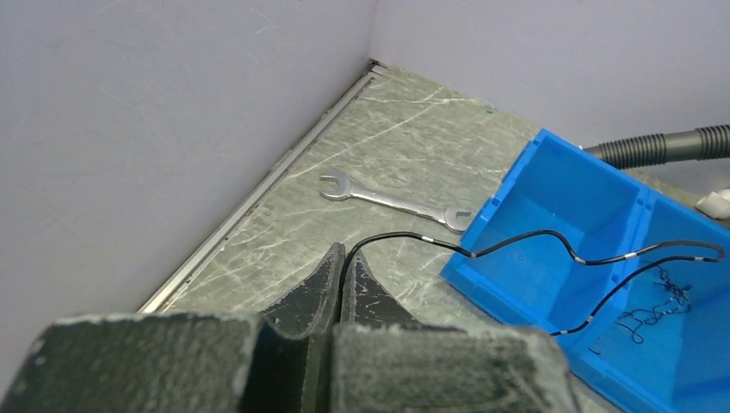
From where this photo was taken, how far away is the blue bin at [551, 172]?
52.4 cm.

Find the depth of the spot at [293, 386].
5.3 cm.

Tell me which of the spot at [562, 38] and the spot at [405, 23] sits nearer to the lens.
The spot at [562, 38].

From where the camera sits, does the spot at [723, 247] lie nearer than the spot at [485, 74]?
Yes.

